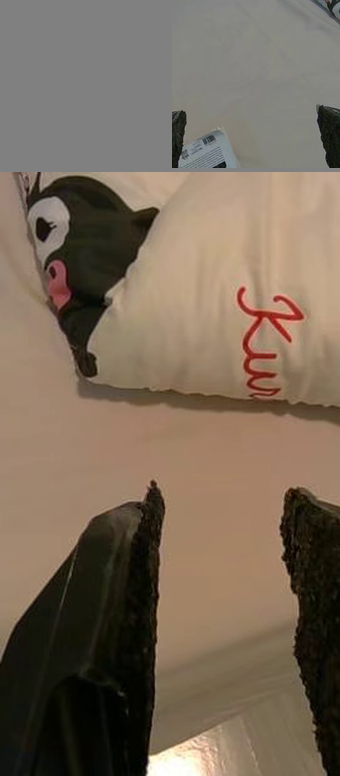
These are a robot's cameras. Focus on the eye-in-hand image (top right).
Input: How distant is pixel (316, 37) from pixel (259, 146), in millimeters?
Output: About 308 millimeters, straight-line.
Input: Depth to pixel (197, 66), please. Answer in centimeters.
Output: It's about 53.0 centimeters away.
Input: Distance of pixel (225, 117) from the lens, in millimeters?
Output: Depth: 427 millimeters.
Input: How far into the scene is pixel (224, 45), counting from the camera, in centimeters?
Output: Maybe 56.6 centimeters.
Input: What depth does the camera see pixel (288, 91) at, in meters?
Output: Pixel (288, 91) sits about 0.447 meters away.
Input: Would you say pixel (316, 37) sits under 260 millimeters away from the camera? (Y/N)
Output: N
